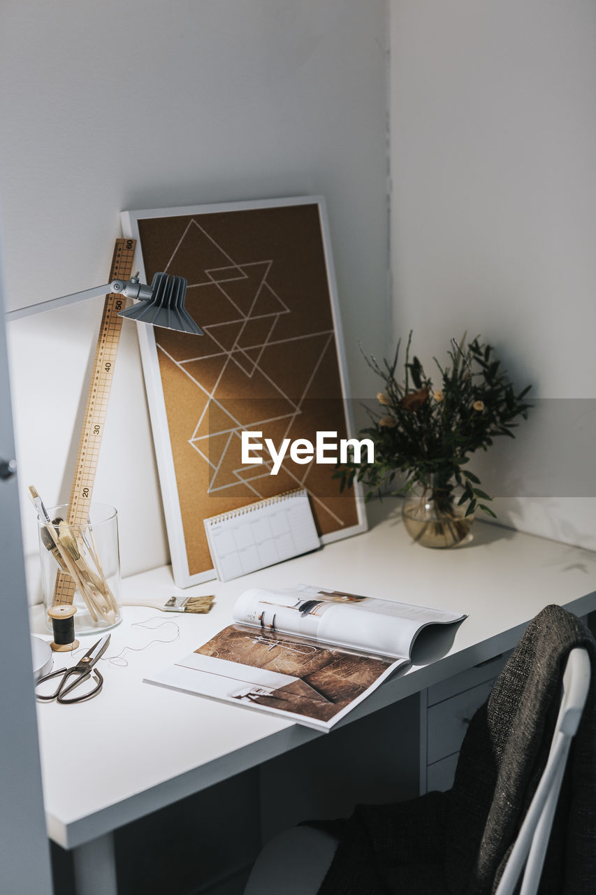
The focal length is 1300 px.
<question>How far does the camera sit from the open magazine? A rough figure will do. Reply in plain English.</question>
<answer>Judging by eye, the open magazine is 6 ft from the camera.</answer>
<question>Is the glass jar at (x=82, y=566) more than 0.2 ft in width?</question>
<answer>Yes.</answer>
<question>Which thing is bigger actually, the wooden folding ruler or the glass jar at (x=82, y=566)? Reply in plain English.</question>
<answer>Of the wooden folding ruler and the glass jar at (x=82, y=566), the one you would call bigger is the wooden folding ruler.</answer>
<question>How far back from the lens is the desk lamp? A rough figure will do. Reply in plain English.</question>
<answer>From the viewpoint of this photo, the desk lamp is 6 ft away.</answer>
<question>How far is the wooden folding ruler from me, looking through this camera? A rough figure will do. Reply in plain English.</question>
<answer>The depth at the wooden folding ruler is 6 ft.</answer>
<question>With the gripper opened to 0.2 ft, will the wooden folding ruler fit between the fingers?</question>
<answer>Yes.</answer>
